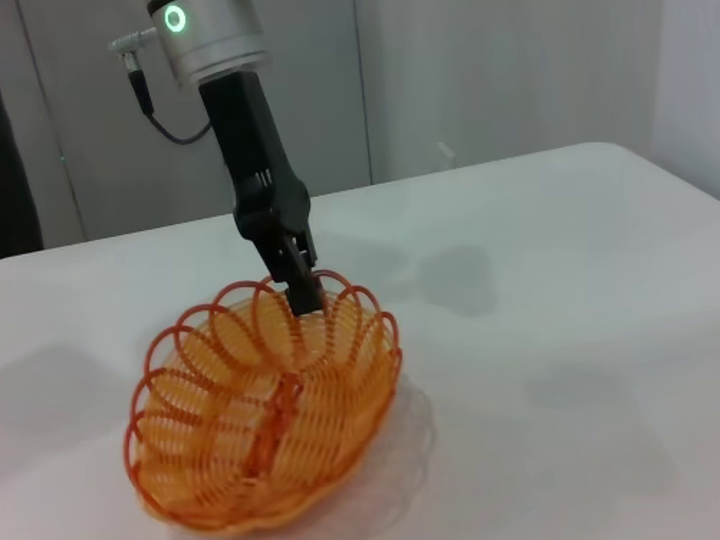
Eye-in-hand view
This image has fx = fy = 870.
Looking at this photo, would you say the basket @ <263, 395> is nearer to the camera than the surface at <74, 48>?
yes
